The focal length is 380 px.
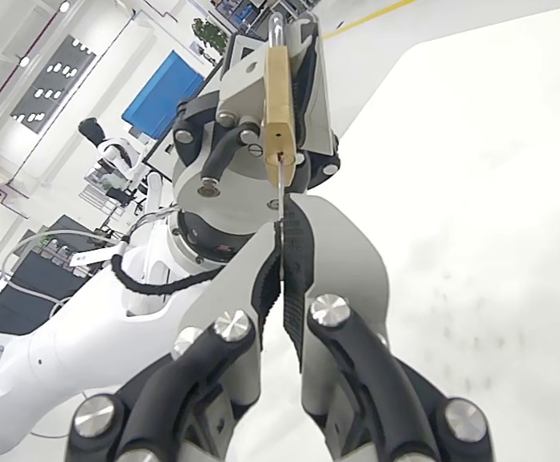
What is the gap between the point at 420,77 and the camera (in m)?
0.569

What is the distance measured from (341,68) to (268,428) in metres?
3.786

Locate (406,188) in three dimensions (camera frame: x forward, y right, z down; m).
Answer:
(0.450, 0.151, -0.053)

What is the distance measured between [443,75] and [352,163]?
0.173 meters

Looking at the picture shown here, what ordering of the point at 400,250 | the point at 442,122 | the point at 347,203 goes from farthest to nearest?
1. the point at 347,203
2. the point at 442,122
3. the point at 400,250

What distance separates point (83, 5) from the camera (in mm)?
5867

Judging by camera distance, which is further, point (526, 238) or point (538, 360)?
point (526, 238)

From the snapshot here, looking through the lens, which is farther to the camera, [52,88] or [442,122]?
[52,88]

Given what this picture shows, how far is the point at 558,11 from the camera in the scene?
39.9cm

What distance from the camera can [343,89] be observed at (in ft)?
10.650

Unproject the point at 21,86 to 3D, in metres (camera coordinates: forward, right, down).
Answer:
(5.911, -4.331, -2.455)

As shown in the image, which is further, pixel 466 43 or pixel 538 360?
pixel 466 43

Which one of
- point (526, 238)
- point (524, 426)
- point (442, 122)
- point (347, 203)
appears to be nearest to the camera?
point (524, 426)

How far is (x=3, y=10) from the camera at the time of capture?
496.3 cm

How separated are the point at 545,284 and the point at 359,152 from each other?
1.240 feet

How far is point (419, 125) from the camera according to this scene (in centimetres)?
50.2

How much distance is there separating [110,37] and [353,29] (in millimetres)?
4368

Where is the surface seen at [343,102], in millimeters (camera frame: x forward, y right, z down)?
(3070, 538, -1073)

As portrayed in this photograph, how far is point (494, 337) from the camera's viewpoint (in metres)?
0.267

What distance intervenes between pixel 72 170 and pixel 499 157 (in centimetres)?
719.2

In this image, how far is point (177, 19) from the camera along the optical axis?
242.32 inches

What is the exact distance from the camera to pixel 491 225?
32.2 centimetres

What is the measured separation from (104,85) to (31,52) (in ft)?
4.217
